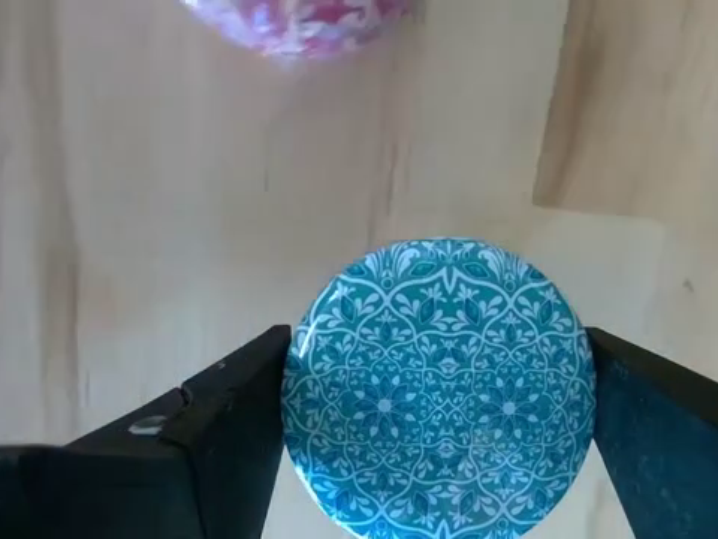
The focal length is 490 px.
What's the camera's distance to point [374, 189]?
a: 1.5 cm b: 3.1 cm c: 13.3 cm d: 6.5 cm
c
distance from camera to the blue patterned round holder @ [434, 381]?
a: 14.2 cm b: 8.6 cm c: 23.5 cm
b
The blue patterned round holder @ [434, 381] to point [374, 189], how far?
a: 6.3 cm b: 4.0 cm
a
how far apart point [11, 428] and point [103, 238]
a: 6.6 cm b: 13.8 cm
a
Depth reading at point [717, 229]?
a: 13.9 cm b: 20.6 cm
a
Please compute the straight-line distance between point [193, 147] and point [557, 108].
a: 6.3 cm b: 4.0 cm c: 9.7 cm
c
